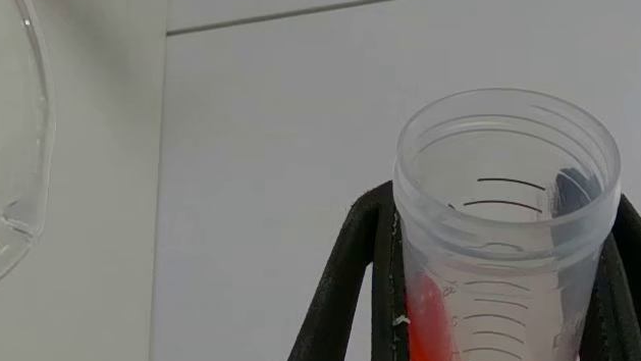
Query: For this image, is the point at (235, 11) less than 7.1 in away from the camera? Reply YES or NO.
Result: NO.
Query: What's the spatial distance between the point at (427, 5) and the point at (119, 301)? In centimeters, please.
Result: 23.8 cm.
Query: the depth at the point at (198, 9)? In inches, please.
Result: 17.6 in.
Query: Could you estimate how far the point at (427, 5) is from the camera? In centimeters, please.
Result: 40.1 cm.
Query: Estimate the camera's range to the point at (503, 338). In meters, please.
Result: 0.098 m.
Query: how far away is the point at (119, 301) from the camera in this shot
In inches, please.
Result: 13.6 in.
